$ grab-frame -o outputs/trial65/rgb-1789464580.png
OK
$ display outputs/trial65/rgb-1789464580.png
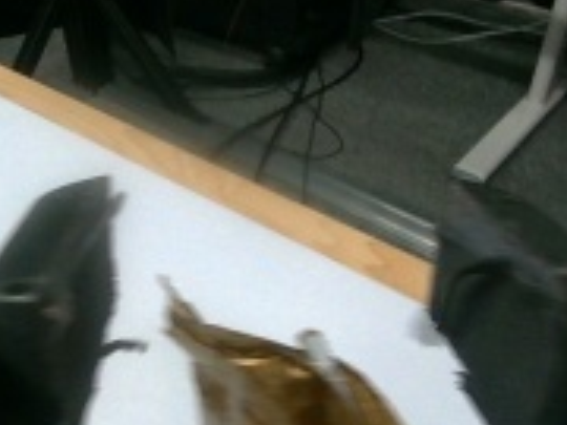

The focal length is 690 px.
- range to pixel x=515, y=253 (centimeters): 8
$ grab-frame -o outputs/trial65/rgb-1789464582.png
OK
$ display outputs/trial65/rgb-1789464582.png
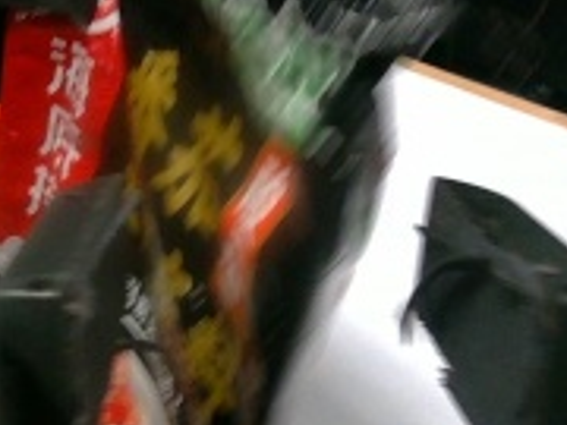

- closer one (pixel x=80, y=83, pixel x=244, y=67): pixel x=244, y=67
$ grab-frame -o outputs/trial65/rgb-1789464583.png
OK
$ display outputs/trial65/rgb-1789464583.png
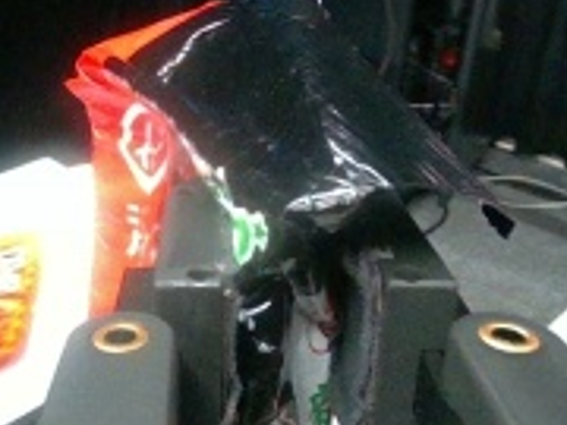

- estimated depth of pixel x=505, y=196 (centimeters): 207
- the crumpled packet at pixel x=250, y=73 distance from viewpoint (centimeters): 11
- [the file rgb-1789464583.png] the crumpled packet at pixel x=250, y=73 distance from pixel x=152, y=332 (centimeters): 6
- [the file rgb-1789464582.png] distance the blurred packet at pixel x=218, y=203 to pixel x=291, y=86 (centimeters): 3
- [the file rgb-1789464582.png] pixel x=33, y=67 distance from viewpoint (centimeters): 18
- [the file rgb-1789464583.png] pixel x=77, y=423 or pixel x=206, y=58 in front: pixel x=77, y=423
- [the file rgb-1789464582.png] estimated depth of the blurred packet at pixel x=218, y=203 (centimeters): 14
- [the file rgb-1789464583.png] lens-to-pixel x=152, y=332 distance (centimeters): 7
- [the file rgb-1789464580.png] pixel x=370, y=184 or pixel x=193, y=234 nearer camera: pixel x=193, y=234
